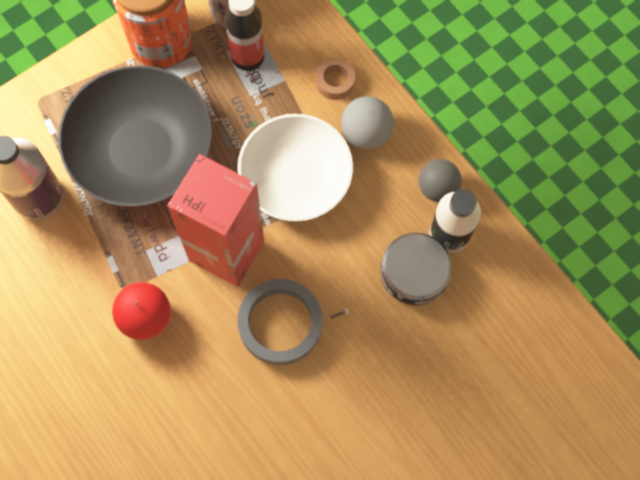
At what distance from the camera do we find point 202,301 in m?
1.232

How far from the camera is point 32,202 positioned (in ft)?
3.938

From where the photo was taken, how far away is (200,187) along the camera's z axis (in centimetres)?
106.0

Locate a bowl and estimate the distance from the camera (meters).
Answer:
(297, 166), 1.283 meters

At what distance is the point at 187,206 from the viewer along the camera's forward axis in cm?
105.4

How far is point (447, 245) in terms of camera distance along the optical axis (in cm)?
122.8

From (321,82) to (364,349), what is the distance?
35.1 centimetres

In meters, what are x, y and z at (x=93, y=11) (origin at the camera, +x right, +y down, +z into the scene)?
(-0.518, -0.523, 2.305)

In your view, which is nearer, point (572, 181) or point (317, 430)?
point (317, 430)

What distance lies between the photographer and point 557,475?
117.3 cm

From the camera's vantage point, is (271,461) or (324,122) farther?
(324,122)

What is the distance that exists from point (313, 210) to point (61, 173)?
325 millimetres

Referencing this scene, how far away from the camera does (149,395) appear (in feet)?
3.924

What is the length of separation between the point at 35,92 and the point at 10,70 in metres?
1.012

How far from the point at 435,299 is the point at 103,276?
1.341ft

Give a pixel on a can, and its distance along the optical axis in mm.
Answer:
(416, 268), 1212 mm

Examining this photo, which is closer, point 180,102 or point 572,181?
point 180,102

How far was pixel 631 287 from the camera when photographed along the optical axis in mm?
2119

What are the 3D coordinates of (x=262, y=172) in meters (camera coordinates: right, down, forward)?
(-0.073, -0.086, 1.278)
